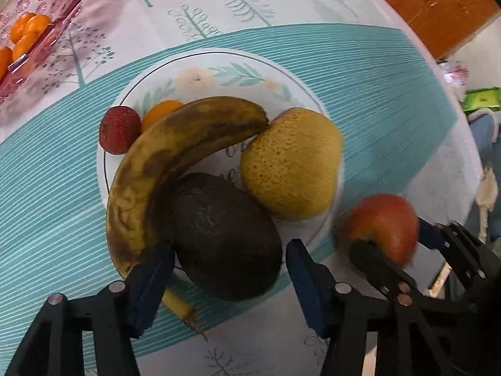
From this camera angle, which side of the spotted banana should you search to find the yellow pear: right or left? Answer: right
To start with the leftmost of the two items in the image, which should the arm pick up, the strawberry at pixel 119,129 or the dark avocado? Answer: the strawberry
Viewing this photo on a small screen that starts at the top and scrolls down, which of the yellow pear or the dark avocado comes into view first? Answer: the yellow pear
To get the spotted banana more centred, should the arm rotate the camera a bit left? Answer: yes
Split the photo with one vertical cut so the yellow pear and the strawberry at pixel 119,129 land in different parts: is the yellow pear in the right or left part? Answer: right
